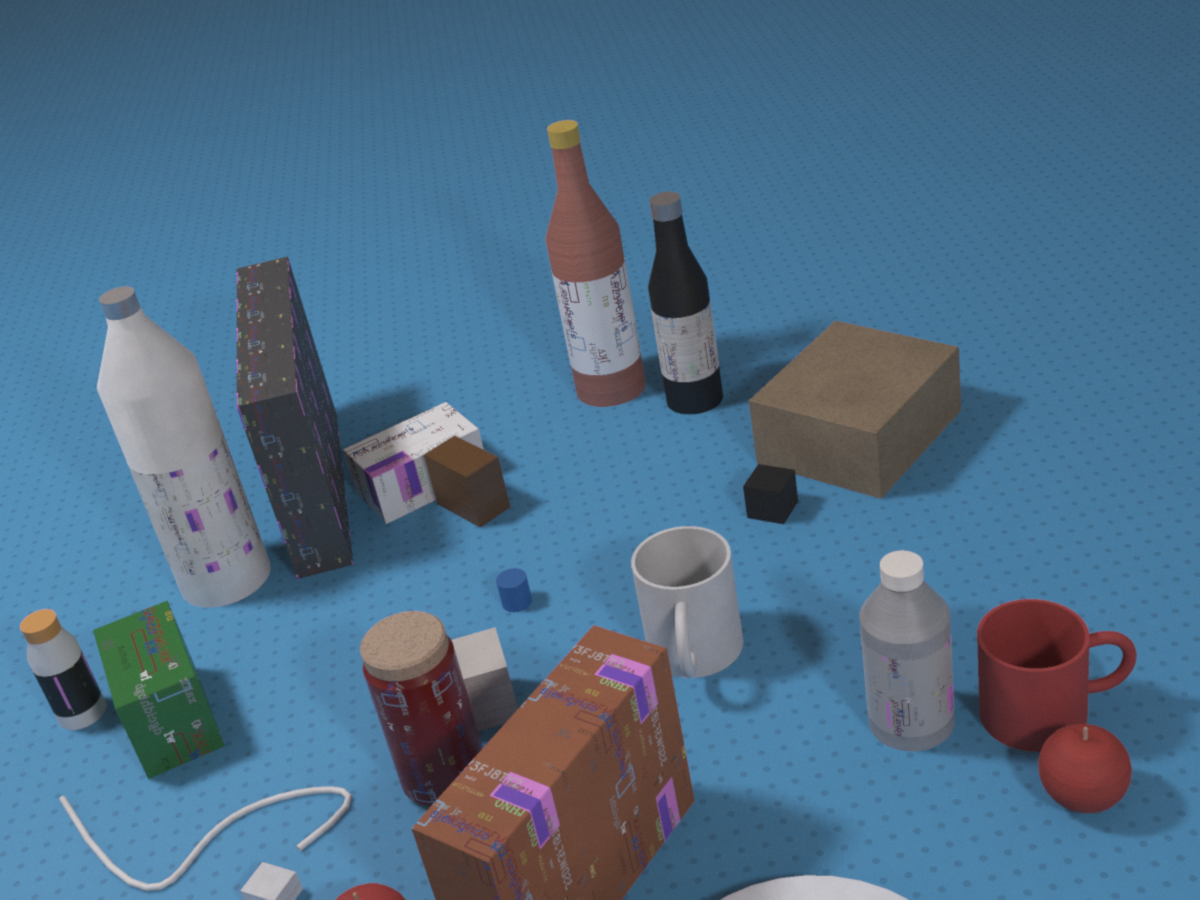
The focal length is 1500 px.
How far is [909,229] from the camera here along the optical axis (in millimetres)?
1809

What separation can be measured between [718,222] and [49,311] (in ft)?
2.97

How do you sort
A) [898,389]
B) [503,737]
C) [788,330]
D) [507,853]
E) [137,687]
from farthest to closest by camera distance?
[788,330]
[898,389]
[137,687]
[503,737]
[507,853]

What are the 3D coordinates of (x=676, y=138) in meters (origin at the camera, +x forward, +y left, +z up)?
(2.156, -0.110, 0.448)

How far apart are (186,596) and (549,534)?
348mm

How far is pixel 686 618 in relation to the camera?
1.16 m

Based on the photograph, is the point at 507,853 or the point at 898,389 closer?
the point at 507,853

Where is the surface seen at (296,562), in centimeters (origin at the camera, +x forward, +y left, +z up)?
(141.2, 28.6, -10.6)

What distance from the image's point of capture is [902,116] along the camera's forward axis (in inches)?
82.30

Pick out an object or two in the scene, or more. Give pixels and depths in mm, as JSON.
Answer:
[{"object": "mug", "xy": [691, 610], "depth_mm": 1183}, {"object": "cylinder", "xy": [514, 590], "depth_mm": 1316}]

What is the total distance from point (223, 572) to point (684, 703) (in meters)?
0.47

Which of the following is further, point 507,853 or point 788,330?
point 788,330

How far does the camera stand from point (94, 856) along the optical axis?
1166mm

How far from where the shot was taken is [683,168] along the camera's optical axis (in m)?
2.06

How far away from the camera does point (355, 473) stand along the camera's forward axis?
4.902ft

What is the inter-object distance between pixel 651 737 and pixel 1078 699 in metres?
0.31

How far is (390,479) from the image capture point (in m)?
1.46

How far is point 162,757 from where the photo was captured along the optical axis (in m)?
1.22
